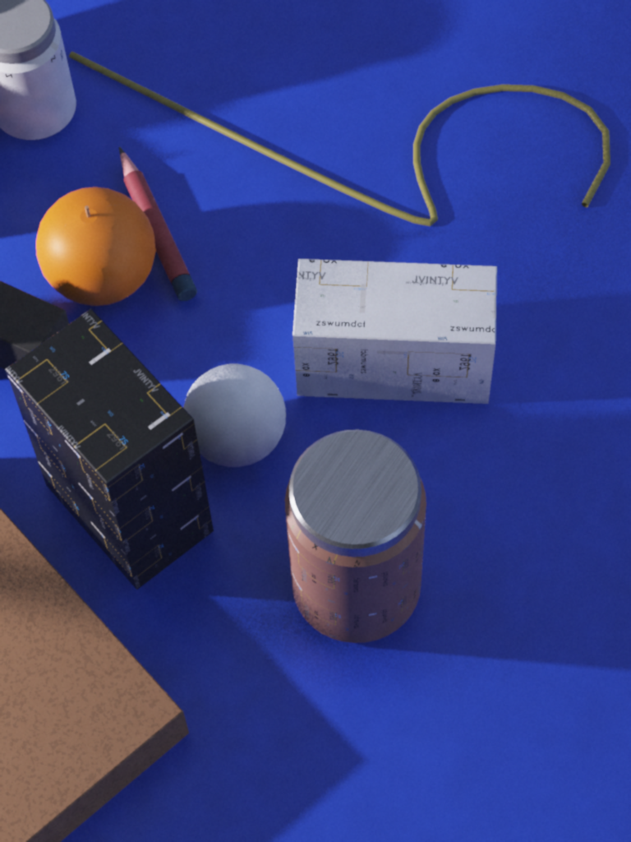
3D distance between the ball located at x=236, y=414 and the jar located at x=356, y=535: 16 cm.
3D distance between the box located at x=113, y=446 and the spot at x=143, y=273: 23 cm.
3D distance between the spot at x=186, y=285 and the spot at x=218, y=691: 29 cm.
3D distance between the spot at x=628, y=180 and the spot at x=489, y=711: 41 cm.
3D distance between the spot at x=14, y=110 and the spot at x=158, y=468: 36 cm.
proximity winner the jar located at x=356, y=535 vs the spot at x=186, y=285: The jar located at x=356, y=535.
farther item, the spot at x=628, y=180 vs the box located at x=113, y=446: The spot at x=628, y=180.
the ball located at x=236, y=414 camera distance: 116 cm.
